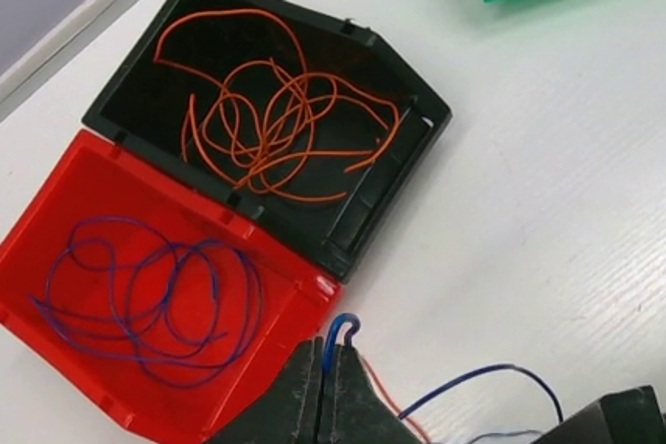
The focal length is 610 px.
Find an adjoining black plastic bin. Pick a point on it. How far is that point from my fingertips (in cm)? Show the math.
Where the fingertips would meet: at (328, 354), depth ~ 14.9 cm
Adjoining black plastic bin: at (139, 111), depth ~ 37.0 cm
Forward = object depth - fingertip depth = 37.0 - 14.9 = 22.1 cm
Right of the fingertips ~ -12.5 cm
Down from the fingertips ~ -12.4 cm
Total distance = sqrt(forward**2 + right**2 + down**2) = sqrt(22.1**2 + (-12.5)**2 + (-12.4)**2) = 28.3 cm
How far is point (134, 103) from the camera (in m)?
0.366
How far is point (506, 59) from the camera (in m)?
0.381
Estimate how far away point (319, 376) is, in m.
0.117
